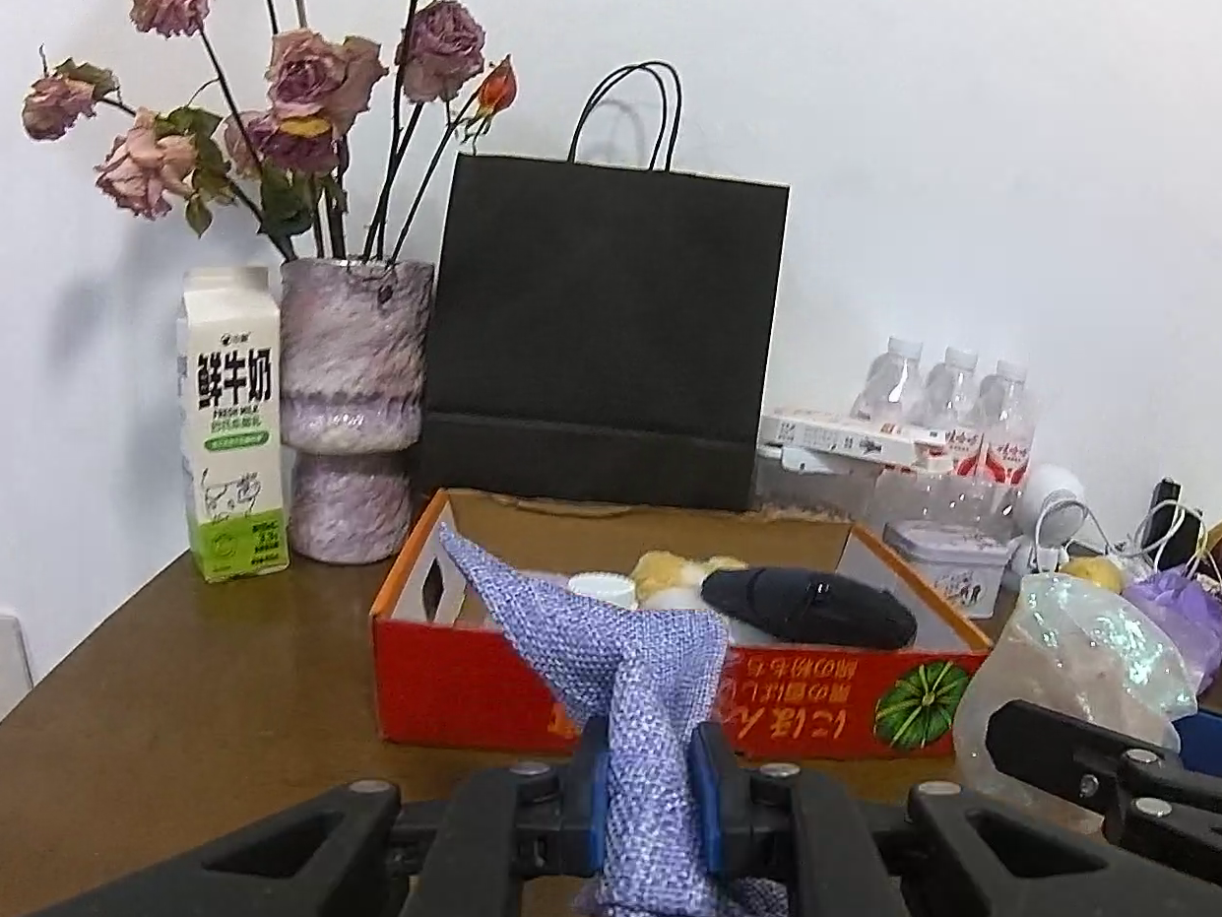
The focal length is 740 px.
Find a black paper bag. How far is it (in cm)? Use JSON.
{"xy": [602, 301], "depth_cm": 51.2}
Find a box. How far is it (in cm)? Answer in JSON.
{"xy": [454, 684], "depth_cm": 33.6}
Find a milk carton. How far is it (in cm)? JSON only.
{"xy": [229, 333], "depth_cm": 43.8}
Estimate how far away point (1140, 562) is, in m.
0.681
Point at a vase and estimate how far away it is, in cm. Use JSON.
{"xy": [355, 319], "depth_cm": 47.8}
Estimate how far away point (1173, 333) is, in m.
0.676
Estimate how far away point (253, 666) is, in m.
0.392
